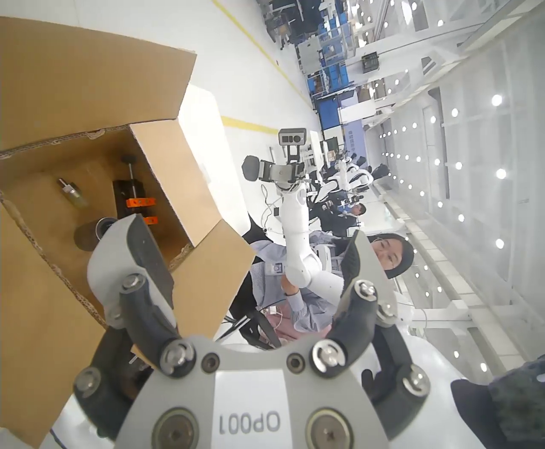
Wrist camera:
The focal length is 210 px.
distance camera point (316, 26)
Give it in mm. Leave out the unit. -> 4302
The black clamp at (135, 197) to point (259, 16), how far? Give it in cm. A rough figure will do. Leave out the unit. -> 508
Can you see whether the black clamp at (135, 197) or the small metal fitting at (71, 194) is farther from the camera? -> black clamp
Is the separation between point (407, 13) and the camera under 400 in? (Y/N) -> Y
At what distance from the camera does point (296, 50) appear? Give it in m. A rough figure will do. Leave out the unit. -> 6.22
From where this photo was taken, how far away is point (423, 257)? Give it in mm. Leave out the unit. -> 6229
